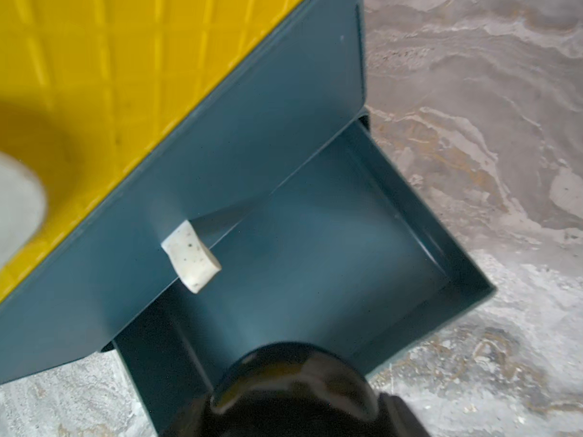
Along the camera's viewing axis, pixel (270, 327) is 22 cm out.
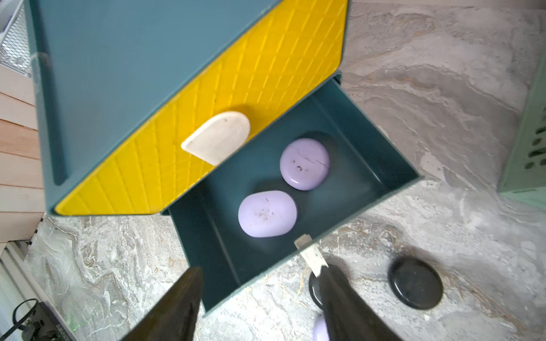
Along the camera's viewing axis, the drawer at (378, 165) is 17 cm out.
